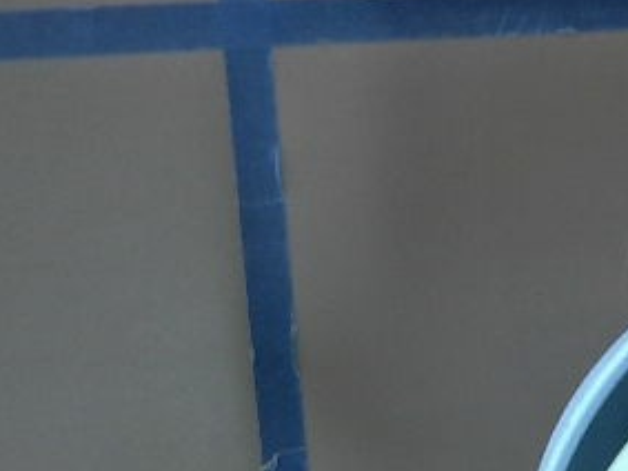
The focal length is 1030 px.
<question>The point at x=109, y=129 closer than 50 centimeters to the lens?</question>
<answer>yes</answer>
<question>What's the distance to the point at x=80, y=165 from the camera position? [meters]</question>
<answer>Around 0.228 meters.</answer>
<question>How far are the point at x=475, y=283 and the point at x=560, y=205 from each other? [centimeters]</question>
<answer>It's about 2.5 centimeters.</answer>
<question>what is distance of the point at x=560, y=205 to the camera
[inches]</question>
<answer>Approximately 8.8 inches.</answer>
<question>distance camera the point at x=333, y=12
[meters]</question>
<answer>The camera is 0.226 meters from the point at x=333, y=12.</answer>
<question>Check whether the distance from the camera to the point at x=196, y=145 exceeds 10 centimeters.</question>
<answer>yes</answer>
